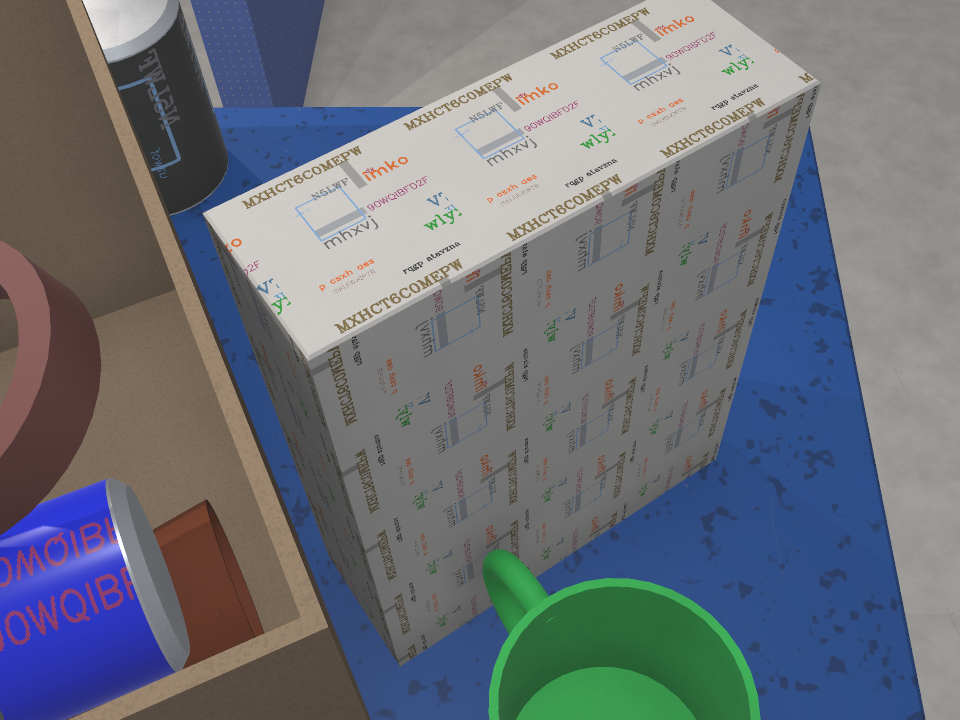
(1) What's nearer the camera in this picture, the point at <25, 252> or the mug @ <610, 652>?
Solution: the mug @ <610, 652>
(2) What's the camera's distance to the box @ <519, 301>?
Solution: 11.3 inches
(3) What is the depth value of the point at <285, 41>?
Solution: 69.3 inches
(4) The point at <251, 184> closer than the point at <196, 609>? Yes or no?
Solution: no
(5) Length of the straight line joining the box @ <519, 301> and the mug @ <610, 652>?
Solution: 7.0 inches
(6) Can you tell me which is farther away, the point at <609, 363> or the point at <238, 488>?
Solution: the point at <238, 488>
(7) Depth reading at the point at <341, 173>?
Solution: 11.3 inches
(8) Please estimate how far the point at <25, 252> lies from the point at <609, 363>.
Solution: 11.3 inches
